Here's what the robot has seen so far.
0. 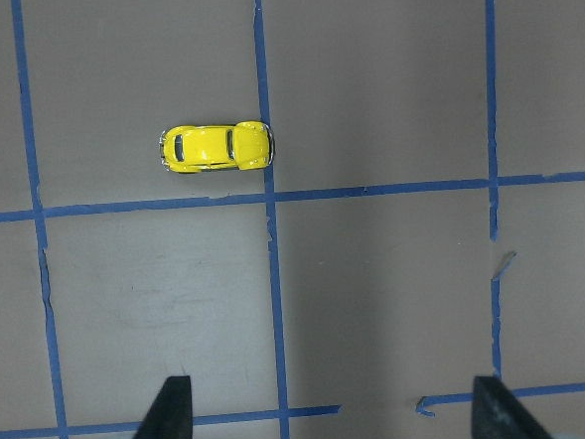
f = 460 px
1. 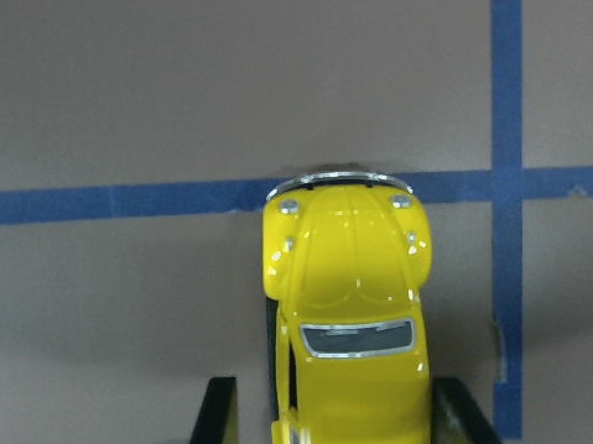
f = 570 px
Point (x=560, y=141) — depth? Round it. About 7 inches
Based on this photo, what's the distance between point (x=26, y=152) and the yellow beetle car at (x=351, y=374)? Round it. About 4 inches
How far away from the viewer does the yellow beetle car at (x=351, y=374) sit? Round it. About 5 inches
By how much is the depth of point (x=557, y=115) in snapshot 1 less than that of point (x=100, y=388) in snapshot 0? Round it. 12 inches
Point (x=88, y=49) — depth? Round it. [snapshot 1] About 6 inches
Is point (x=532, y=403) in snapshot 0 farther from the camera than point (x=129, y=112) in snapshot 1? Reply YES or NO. YES
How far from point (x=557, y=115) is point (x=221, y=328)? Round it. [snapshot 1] About 5 inches
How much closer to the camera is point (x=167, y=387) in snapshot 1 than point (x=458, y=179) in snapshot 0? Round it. 12 inches
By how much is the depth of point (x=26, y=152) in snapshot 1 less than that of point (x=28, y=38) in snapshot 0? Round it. 12 inches
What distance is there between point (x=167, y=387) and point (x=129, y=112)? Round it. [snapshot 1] About 3 inches
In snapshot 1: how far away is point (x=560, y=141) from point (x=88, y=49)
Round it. About 6 inches
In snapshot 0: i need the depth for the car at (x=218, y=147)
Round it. About 17 inches
